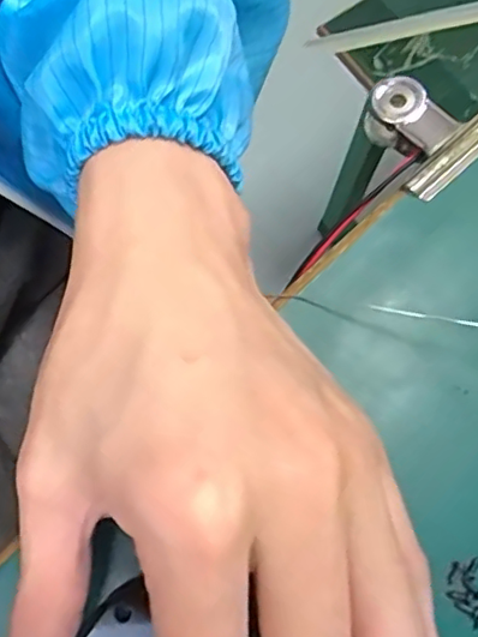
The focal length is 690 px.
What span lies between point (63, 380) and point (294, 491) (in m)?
0.065

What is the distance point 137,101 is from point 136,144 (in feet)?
0.044

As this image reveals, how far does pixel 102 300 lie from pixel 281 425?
58 mm

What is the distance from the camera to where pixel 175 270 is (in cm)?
18.3

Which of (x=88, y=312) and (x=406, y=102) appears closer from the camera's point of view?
(x=88, y=312)

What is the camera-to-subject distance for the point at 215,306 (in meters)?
0.178

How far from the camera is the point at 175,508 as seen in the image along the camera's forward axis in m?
0.139

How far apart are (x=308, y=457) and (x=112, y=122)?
116 mm

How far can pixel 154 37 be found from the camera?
204 millimetres

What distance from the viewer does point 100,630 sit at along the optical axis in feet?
0.586

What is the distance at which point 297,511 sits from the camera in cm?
15.1

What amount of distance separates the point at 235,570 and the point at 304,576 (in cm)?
1.9

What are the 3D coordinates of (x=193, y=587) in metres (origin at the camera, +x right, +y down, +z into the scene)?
(-0.009, 0.055, 0.141)

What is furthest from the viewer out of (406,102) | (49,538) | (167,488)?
(406,102)

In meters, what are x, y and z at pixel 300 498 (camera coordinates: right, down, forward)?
(0.013, 0.039, 0.151)

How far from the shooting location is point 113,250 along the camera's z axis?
18.6cm

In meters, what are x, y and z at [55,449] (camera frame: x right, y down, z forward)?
(-0.047, 0.034, 0.174)

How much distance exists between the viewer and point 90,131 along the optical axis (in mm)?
207

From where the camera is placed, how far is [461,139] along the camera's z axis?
0.798ft

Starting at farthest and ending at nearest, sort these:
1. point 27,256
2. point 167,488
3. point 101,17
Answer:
point 27,256
point 101,17
point 167,488

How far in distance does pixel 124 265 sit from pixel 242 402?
53mm

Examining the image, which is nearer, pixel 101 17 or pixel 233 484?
pixel 233 484

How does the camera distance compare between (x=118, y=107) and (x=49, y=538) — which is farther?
(x=118, y=107)
